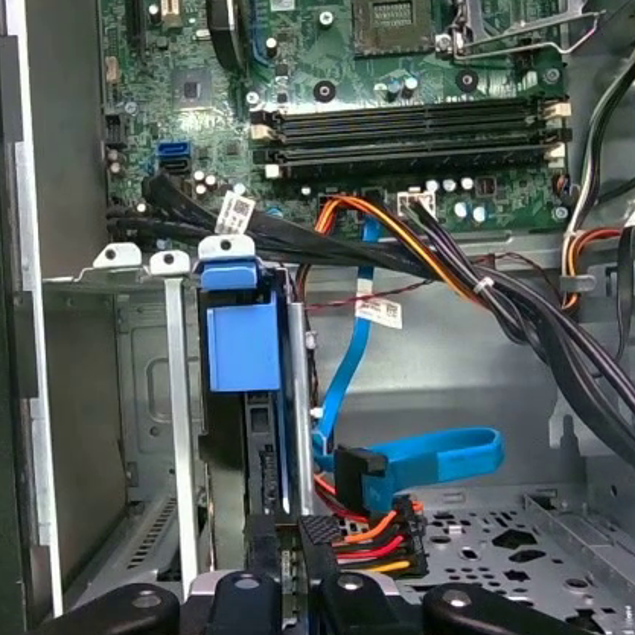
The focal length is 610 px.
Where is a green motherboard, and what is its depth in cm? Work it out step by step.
Pixel: (346, 70)
Edge pixels: (105, 84), (564, 84)
Apparent span = 564 − 105 = 459 px
Physical span ≈ 24.5 cm
Distance from the camera = focal length × physical span ÷ apparent span = 610 × 24.5 ÷ 459 = 32.6 cm
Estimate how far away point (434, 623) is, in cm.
10.1
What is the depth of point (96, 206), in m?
0.299
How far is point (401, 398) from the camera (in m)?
0.341
